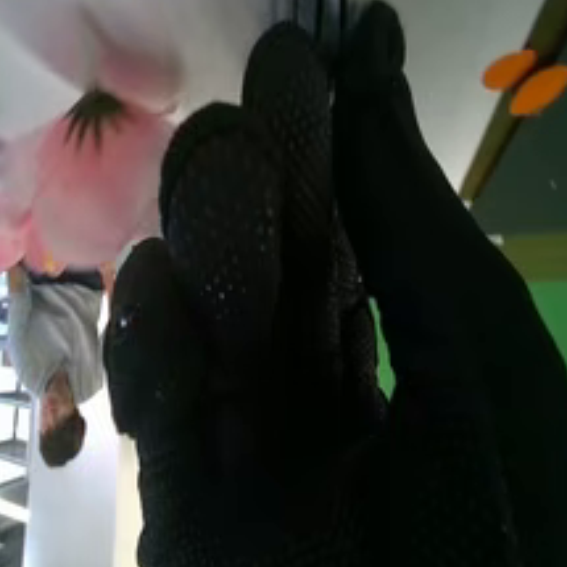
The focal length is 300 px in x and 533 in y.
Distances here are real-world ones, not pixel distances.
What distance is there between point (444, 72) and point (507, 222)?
12.5cm

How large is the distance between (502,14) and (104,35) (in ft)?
0.381

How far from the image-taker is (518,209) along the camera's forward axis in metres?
0.164

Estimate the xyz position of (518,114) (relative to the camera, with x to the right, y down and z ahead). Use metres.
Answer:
(0.083, -0.033, 0.102)

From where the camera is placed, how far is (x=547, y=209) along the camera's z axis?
16.3 cm

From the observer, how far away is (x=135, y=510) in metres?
2.795

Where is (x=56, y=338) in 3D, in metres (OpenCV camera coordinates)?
(-1.439, 0.197, 1.895)

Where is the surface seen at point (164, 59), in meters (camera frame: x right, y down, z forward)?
(-0.040, -0.043, 0.101)

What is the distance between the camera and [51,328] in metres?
1.900

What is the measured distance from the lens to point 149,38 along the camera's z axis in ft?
0.314

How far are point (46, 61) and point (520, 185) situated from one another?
204 mm

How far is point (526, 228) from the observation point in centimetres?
18.5

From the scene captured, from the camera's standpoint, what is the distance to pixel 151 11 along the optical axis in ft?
0.293

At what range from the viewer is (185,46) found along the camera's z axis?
0.097 meters

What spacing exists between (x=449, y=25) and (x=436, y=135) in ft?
0.131

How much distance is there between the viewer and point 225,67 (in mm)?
103

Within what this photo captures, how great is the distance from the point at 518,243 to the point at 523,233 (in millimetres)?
16
